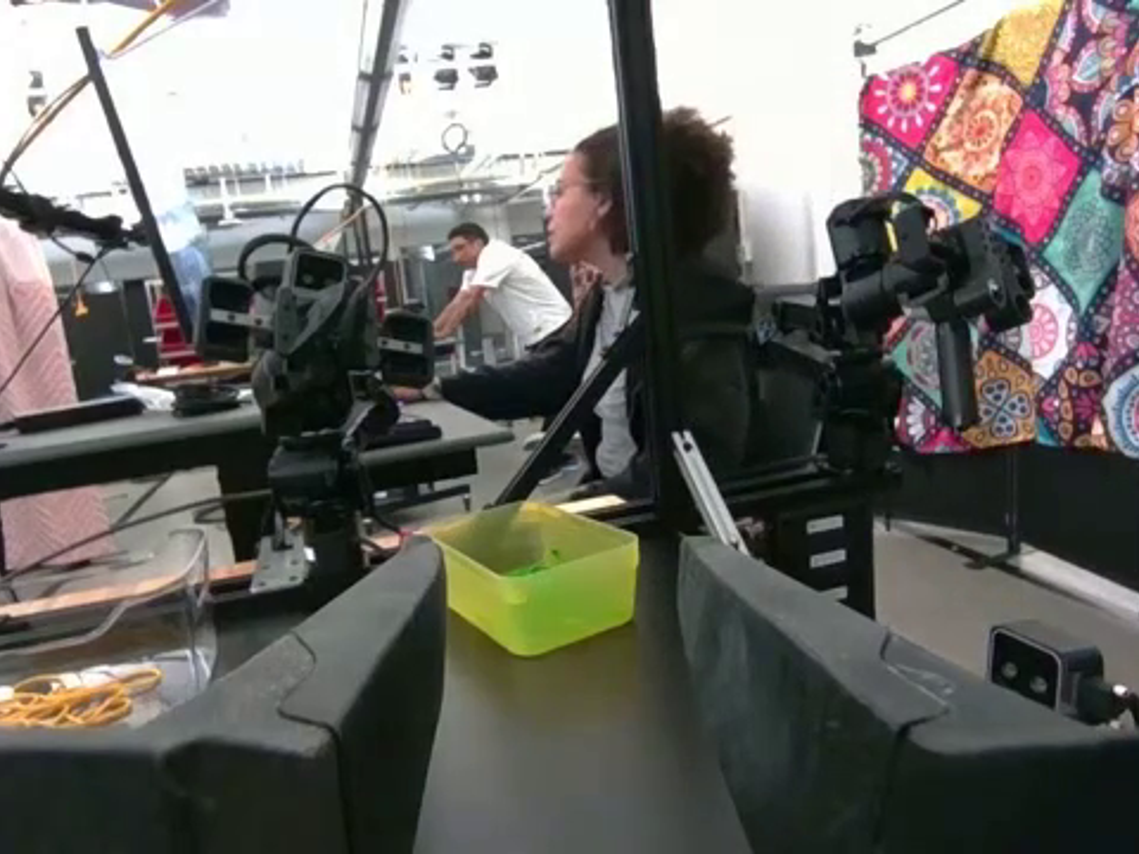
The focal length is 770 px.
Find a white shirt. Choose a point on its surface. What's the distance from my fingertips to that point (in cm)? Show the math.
Where the fingertips would meet: at (567, 569), depth ≈ 11.0 cm
White shirt: at (523, 295), depth ≈ 451.6 cm
Ahead = object depth - fingertip depth = 451.6 - 11.0 = 440.6 cm
Right of the fingertips ≈ 15.1 cm
Down from the fingertips ≈ -83.8 cm
Straight-line distance = sqrt(ahead^2 + right^2 + down^2) = sqrt(440.6^2 + 15.1^2 + (-83.8)^2) = 448.8 cm
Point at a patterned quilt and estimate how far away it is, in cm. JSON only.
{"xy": [1035, 129], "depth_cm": 222.3}
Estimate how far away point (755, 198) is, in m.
3.804
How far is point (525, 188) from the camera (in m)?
5.020
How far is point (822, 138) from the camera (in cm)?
338.2
